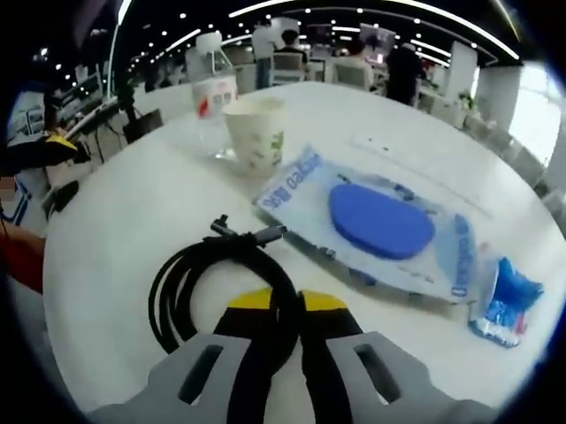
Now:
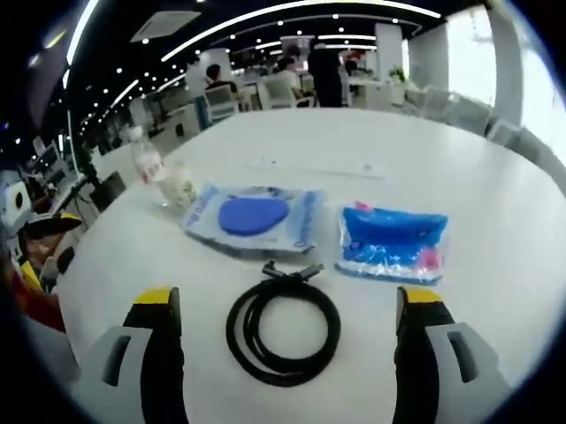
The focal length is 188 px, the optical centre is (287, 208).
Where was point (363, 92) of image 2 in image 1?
[428, 103]
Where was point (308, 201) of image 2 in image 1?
[460, 230]
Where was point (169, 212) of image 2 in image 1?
[227, 170]
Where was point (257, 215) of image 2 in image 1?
[398, 227]
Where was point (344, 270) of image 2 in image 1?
[474, 328]
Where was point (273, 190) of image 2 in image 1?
[403, 190]
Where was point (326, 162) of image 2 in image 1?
[442, 174]
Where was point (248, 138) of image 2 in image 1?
[337, 108]
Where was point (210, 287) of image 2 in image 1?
hidden
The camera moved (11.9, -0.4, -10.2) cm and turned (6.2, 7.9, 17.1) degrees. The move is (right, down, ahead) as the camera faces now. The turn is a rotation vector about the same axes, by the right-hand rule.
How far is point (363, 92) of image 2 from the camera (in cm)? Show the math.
In image 1: (428, 103)
Lens distortion: too large to triangulate
Estimated depth ≈ 226.0 cm
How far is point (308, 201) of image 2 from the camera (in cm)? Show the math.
In image 1: (460, 230)
Lens distortion: too large to triangulate
Estimated depth ≈ 24.2 cm
